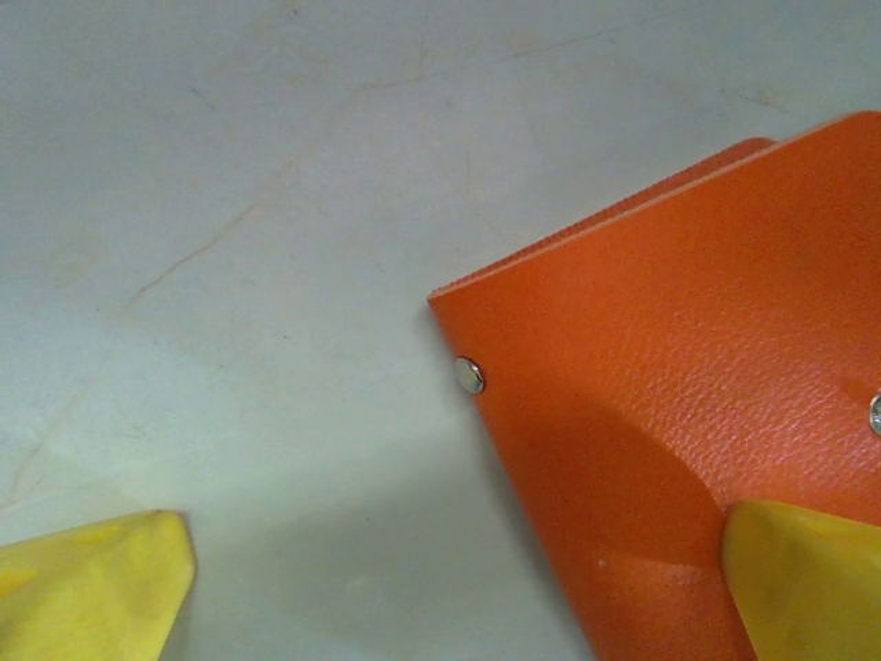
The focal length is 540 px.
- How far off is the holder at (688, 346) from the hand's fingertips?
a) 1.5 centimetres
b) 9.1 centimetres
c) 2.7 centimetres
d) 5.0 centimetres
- d
